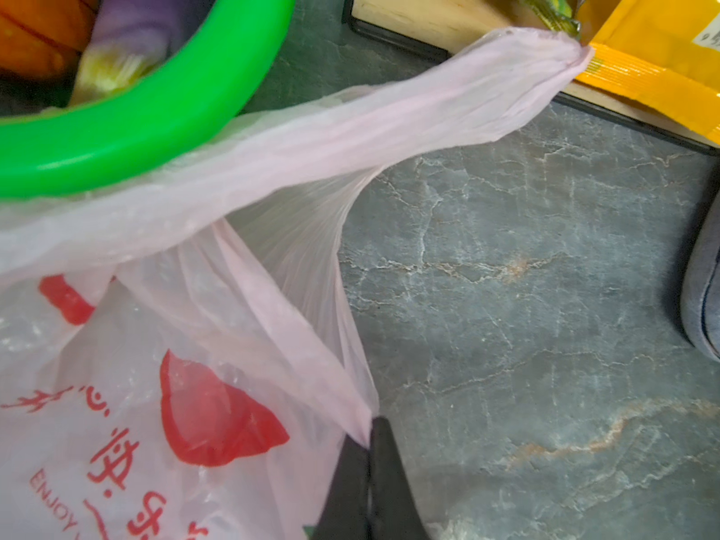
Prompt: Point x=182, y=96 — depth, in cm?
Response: Roughly 6.6 centimetres.

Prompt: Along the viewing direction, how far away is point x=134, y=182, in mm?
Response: Roughly 76 millimetres.

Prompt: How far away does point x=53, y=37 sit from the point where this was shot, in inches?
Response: Roughly 4.6 inches.

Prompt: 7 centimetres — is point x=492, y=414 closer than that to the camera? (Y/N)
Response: N.

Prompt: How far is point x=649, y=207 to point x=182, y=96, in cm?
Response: Roughly 28.6 centimetres.

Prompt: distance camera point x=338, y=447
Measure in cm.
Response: Roughly 8.4 centimetres.

